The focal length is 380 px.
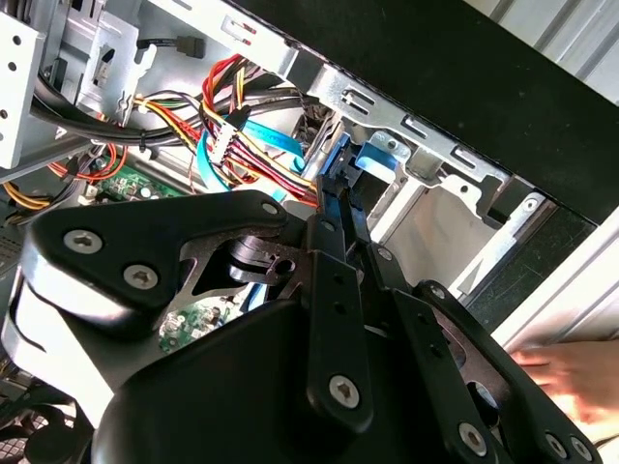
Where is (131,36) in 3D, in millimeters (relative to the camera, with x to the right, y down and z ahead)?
(-107, -117, 229)

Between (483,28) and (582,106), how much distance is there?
1.73 inches

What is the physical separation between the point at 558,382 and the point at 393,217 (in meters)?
0.22

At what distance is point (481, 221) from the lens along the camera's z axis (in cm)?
19.3

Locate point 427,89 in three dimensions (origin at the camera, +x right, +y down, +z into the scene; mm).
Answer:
(40, -47, 127)

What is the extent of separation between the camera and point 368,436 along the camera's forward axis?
68 millimetres

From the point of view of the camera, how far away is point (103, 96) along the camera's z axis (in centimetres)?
24.6

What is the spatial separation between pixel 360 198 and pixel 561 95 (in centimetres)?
8.0

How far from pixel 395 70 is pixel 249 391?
10.8cm

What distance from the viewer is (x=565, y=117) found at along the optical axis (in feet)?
0.42

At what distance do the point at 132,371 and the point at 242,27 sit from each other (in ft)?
0.36

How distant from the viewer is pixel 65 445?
320 mm

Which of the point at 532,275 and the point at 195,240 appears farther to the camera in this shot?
the point at 532,275

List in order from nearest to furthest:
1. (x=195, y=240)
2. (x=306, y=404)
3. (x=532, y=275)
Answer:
(x=306, y=404) → (x=195, y=240) → (x=532, y=275)

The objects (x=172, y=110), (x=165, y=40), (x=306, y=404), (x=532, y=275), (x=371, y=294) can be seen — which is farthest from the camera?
(x=172, y=110)

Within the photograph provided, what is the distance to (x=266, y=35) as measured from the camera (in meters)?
0.13

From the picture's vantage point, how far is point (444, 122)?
0.13 m

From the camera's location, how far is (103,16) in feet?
0.74

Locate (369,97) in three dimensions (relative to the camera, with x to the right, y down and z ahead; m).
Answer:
(0.022, -0.047, 0.134)

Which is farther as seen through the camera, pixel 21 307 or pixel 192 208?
pixel 192 208

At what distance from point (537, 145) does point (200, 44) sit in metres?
0.24

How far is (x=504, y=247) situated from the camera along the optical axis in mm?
155

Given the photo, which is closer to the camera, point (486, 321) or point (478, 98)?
point (478, 98)
